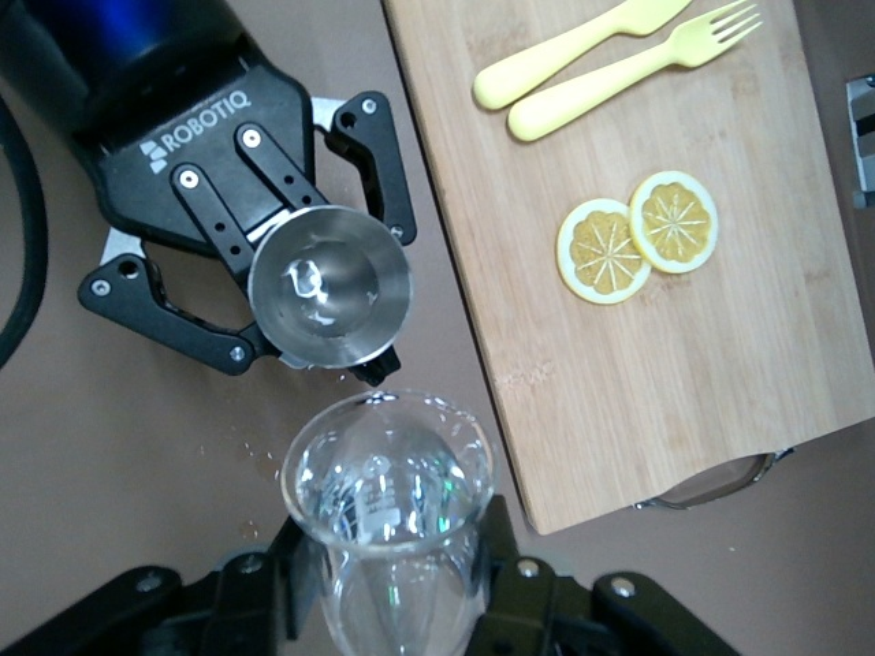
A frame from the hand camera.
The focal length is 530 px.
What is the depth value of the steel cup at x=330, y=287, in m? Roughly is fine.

0.16 m

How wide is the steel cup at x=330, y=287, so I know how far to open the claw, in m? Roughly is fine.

0.05 m

